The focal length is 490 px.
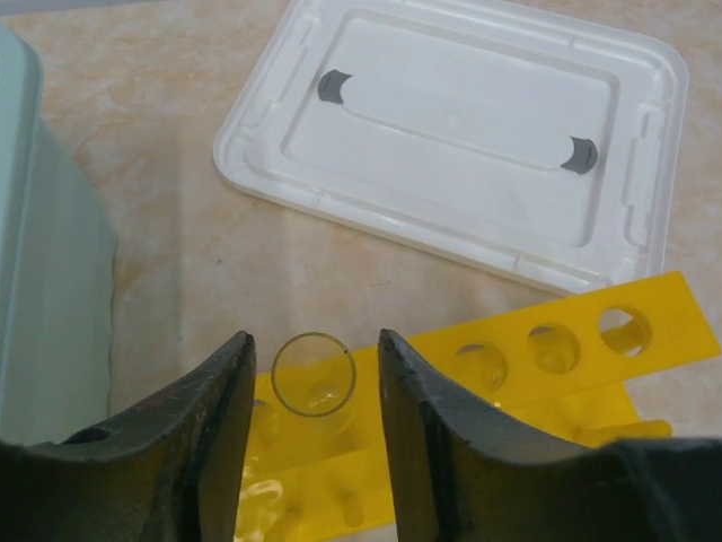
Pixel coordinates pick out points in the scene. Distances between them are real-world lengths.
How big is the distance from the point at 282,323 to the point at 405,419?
20.0 cm

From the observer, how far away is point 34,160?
0.18 meters

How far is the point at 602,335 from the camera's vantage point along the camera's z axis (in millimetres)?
211

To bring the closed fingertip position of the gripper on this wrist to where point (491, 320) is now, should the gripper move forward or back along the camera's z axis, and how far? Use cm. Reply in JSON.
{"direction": "forward", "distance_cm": 5.9}

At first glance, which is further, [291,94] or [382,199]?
[291,94]

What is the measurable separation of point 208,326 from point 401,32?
10.62 inches

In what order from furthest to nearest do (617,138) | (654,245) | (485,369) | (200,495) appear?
(617,138) > (654,245) > (485,369) > (200,495)

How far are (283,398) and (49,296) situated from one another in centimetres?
11.0

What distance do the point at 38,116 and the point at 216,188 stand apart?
0.15 m

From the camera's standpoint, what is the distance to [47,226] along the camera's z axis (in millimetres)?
205

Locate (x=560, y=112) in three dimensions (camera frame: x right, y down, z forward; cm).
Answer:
(14.3, -11.4, 36.0)

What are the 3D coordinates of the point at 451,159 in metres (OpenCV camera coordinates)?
(0.062, -0.077, 0.342)

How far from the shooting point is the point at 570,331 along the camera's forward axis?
0.685 ft

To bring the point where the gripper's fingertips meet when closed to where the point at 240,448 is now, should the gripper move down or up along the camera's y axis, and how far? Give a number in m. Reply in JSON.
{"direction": "down", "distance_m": 0.023}

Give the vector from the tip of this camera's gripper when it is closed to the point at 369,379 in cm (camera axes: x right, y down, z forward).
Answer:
(1.6, 2.3, 5.0)

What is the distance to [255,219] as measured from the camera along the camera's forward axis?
32.3 centimetres

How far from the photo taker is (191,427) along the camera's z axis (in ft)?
0.26

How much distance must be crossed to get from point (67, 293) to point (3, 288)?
7.1 cm

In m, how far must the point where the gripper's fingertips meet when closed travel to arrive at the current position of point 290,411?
0.06

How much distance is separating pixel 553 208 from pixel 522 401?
0.574 ft

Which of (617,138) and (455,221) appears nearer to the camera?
(455,221)

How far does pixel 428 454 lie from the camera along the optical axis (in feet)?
0.28

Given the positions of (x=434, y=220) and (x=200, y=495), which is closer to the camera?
(x=200, y=495)

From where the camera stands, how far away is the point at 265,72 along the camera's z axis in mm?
358

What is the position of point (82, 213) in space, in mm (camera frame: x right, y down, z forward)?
(-147, -30, 248)

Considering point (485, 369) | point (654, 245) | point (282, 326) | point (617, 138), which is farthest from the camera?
point (617, 138)

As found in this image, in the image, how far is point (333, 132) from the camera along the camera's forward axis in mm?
347
